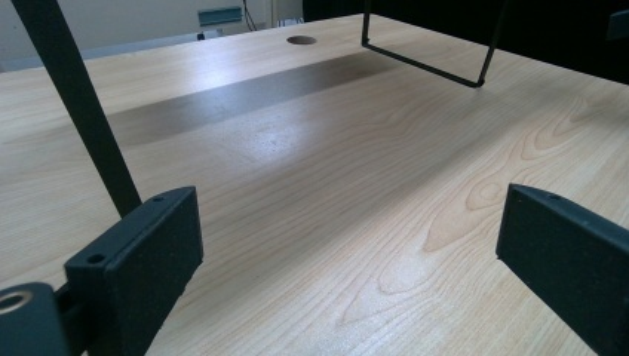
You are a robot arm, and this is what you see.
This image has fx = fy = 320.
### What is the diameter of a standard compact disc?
120 millimetres (12 cm)

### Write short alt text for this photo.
A bare, pale wood-grain tabletop seen between two black gripper fingers, with thin black metal legs standing on it.

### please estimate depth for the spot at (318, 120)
~24.3 cm

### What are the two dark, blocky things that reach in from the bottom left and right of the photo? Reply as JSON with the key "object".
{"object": "gripper fingers"}

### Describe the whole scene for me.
The camera looks across a light wooden tabletop that is mostly empty, with glare and shadows on its surface. Thin black metal supports stand at the left and at the upper right, and there is a round hole near the far edge. Two black gripper fingers show at the bottom, and a pale wall and a dark area are in the background.

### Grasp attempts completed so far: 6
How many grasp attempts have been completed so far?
6 grasp attempts have been completed so far.

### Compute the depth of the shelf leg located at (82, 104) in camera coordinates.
~10.6 cm

